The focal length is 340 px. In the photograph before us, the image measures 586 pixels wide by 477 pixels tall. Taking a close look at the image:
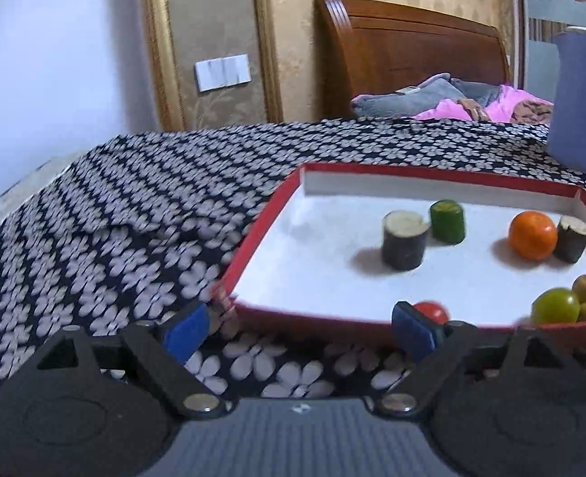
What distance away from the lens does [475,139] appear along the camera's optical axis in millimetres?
486

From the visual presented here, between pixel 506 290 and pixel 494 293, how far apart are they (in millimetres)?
11

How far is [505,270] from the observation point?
22.6 cm

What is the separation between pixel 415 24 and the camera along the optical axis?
1241 millimetres

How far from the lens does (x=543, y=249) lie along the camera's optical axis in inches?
8.41

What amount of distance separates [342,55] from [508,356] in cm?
119.4

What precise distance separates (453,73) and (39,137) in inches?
71.49

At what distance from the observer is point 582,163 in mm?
358

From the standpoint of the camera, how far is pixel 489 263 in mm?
235

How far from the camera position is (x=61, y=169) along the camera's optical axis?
567mm

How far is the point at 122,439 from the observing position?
0.159 ft

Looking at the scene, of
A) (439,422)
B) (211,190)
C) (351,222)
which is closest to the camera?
(439,422)

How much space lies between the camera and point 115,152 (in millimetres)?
586

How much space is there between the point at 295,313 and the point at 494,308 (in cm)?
13.9

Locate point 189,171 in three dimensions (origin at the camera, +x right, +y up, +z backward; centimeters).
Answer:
(-15.0, 9.5, -46.2)

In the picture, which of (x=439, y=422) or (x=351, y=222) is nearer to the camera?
(x=439, y=422)

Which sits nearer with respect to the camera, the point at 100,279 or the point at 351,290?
the point at 351,290

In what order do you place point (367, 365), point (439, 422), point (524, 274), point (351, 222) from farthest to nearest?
point (351, 222), point (524, 274), point (367, 365), point (439, 422)

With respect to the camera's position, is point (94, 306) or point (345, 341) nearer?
point (345, 341)

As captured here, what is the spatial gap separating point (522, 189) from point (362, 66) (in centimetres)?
100.5

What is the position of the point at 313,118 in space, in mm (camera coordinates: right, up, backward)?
(75, 447, -1203)

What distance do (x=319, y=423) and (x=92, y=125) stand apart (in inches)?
39.35

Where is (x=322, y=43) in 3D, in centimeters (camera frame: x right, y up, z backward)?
(10.5, 71.7, -109.1)
